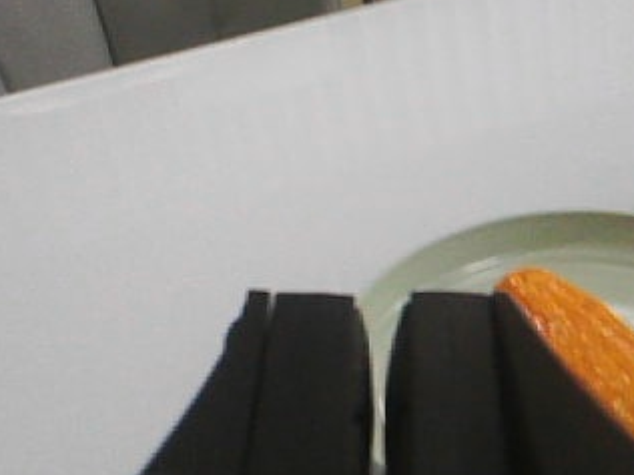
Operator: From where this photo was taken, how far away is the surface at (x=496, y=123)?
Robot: 646 mm.
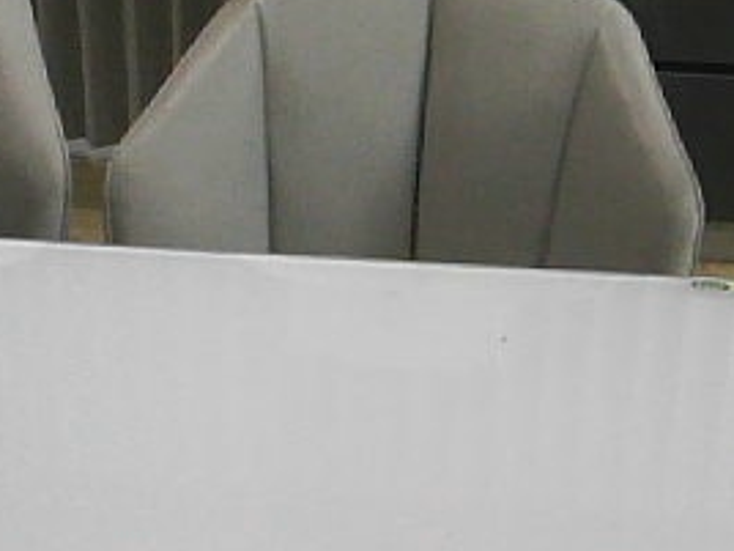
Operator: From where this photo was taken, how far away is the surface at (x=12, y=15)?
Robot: 1168 mm.
